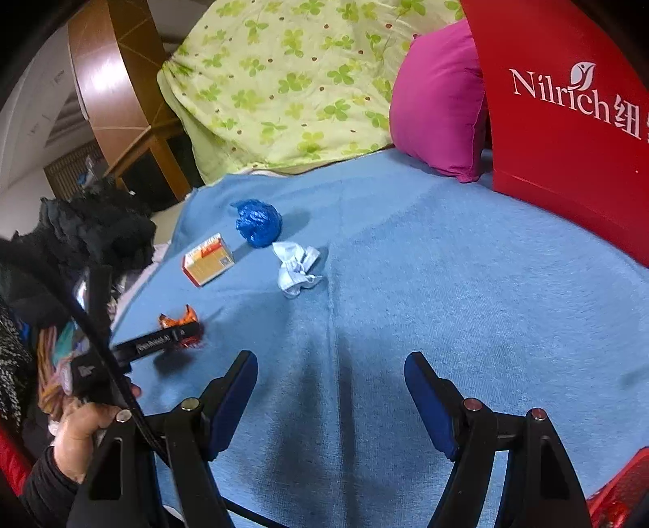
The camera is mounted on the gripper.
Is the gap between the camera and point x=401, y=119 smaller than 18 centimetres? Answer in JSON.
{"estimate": false}
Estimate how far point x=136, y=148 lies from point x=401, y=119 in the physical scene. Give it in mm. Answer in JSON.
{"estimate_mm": 1050}
